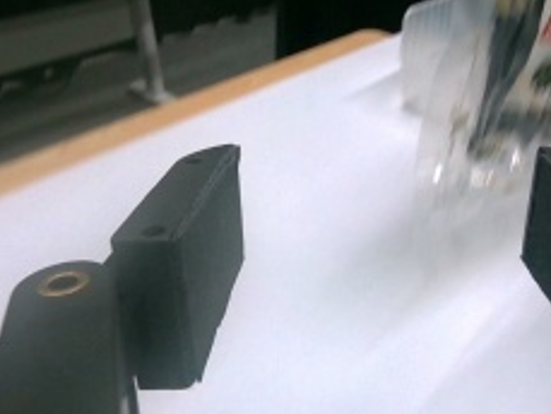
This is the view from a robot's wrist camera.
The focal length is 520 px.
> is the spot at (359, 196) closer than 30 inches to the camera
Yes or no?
Yes.
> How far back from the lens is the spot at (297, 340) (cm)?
29.3 centimeters.
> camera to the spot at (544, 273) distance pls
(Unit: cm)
9.4 centimeters.
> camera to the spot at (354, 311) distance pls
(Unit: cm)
30.7 centimeters.
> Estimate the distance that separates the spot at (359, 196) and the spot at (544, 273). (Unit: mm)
307 millimeters.
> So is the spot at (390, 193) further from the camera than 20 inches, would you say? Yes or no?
No.
